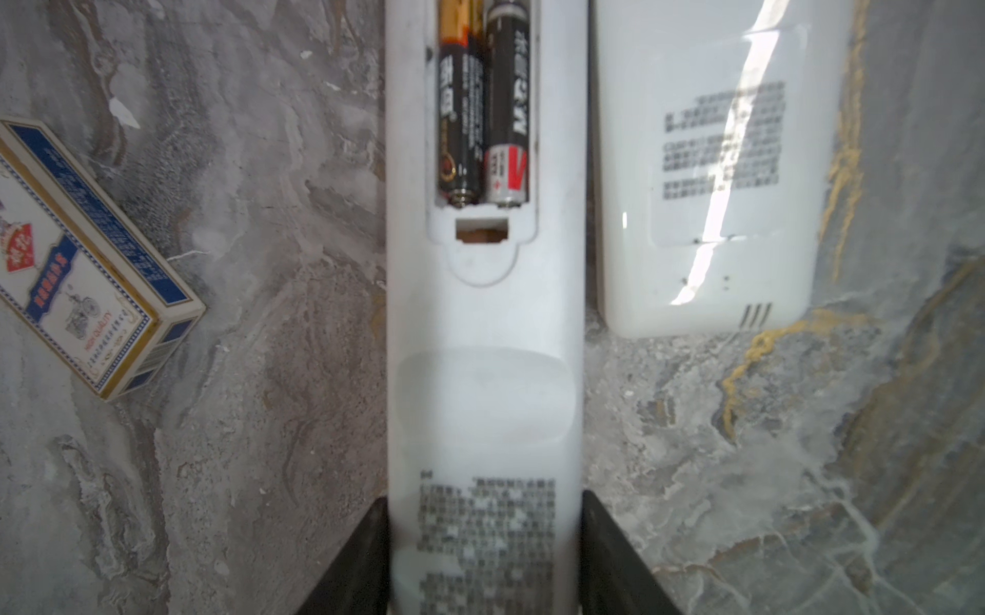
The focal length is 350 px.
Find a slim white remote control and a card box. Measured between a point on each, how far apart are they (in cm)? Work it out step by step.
Slim white remote control: pixel (480, 346), depth ≈ 7.6 cm
Card box: pixel (80, 255), depth ≈ 12.6 cm
Gap across the image ≈ 14.9 cm
Depth gap = 12.6 − 7.6 = 5.0 cm
Straight-line distance = √(gap across the image² + depth gap²) = √(14.9² + 5.0²) = 15.7 cm
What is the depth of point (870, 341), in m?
0.10
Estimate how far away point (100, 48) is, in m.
0.12
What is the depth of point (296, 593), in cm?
19.2
